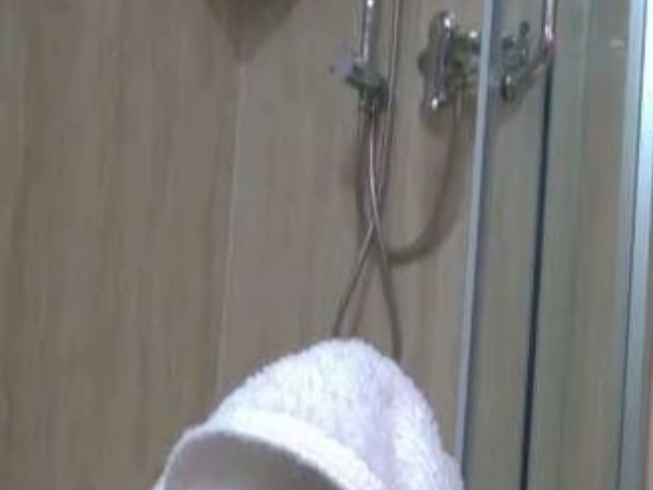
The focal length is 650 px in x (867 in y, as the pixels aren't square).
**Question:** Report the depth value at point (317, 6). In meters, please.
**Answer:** 1.283

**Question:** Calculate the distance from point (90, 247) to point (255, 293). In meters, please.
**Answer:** 0.300

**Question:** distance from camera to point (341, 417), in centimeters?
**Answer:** 18.7

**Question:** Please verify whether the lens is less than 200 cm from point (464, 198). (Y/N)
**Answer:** Y.

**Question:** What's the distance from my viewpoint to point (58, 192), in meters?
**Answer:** 1.088

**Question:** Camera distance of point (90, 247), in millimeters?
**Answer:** 1128

